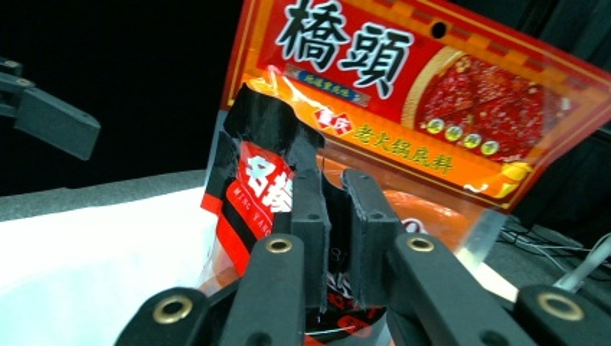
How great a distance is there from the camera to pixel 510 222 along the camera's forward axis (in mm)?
1791

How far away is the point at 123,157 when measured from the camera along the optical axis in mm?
1083

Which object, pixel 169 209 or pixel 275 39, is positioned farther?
pixel 169 209

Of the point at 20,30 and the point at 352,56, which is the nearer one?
the point at 352,56

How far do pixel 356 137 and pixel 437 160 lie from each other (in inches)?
1.92

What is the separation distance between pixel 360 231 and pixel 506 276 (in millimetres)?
1671

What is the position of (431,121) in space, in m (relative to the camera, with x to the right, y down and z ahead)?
(0.070, -0.028, 0.173)

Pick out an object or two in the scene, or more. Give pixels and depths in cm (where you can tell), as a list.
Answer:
- large orange-red sauce packet [446, 80]: 16.2 cm
- smaller black-and-red snack packet [252, 179]

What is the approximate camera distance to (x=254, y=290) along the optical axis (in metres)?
0.053

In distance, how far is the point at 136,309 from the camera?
0.198 meters

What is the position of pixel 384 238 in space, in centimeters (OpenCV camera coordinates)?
(1.9, 1.6, 7.6)

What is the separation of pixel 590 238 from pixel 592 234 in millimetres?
30

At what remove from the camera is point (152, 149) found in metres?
1.139

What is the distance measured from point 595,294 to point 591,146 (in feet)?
2.289

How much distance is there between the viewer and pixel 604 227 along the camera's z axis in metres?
1.622

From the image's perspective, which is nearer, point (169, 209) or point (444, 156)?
point (444, 156)

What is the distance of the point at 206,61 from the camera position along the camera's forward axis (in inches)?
42.76

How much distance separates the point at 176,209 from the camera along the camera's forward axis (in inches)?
13.16
